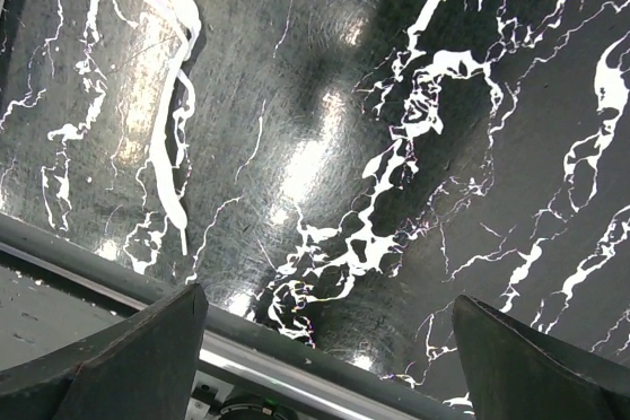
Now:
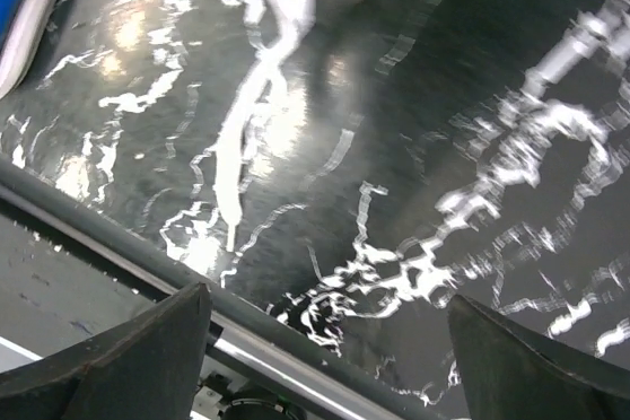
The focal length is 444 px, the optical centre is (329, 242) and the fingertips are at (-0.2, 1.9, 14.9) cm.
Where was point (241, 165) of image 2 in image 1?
[173, 170]
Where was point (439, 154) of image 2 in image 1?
[348, 122]
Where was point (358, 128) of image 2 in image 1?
[268, 113]
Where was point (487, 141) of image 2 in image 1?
[382, 99]
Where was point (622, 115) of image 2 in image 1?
[497, 46]
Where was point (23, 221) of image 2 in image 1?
[5, 262]
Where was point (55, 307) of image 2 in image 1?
[47, 341]
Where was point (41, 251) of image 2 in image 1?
[25, 288]
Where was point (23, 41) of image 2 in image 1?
out of view
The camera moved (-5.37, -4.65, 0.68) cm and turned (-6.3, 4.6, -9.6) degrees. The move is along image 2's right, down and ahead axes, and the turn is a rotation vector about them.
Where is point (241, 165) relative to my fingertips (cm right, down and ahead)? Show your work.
Same point in image 1: (173, 170)
Lens distortion: small
With the camera's turn undone = (173, 170) rotated by (6.3, -4.6, 9.6) degrees = (146, 86)
Parallax in x = 146 − 241 = -95 px
Pixels from centre = 146 − 329 = -183 px
Depth = (focal length × move right − pixels from centre × move ahead) ÷ parallax = (444 × (-5.37) − (-183) × 0.68) ÷ (-95) = (-2384.28 − (-124.44)) ÷ (-95) = -2259.84 ÷ (-95) = 23.8 cm
Right of the camera = (x − centre x) × depth ÷ focal length = (241 − 329) × 23.8 ÷ 444 = -4.7 cm
Down from the camera = (y − centre y) × depth ÷ focal length = (165 − 242) × 23.8 ÷ 444 = -4.1 cm
Offset = (right, down, depth) − fingertips = (-4.7, -4.1, 23.8) − (-0.2, 1.9, 14.9) = (-4.5, -6.0, 8.9) cm
Would closing now pinch that exact spot? no
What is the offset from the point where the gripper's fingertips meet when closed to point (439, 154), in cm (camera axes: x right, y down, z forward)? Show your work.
Same point in image 1: (348, 122)
Lens distortion: small
With the camera's turn undone = (348, 122) rotated by (6.3, -4.6, 9.6) degrees = (337, 70)
Parallax in x = 337 − 439 = -102 px
Pixels from centre = 337 − 329 = 8 px
Depth = (focal length × move right − pixels from centre × move ahead) ÷ parallax = (444 × (-5.37) − 8 × 0.68) ÷ (-102) = (-2384.28 − 5.44) ÷ (-102) = -2389.72 ÷ (-102) = 23.4 cm
Right of the camera = (x − centre x) × depth ÷ focal length = (439 − 329) × 23.4 ÷ 444 = 5.8 cm
Down from the camera = (y − centre y) × depth ÷ focal length = (154 − 242) × 23.4 ÷ 444 = -4.6 cm
Offset = (right, down, depth) − fingertips = (5.8, -4.6, 23.4) − (-0.2, 1.9, 14.9) = (6.0, -6.5, 8.5) cm
Would closing now pinch that exact spot? no
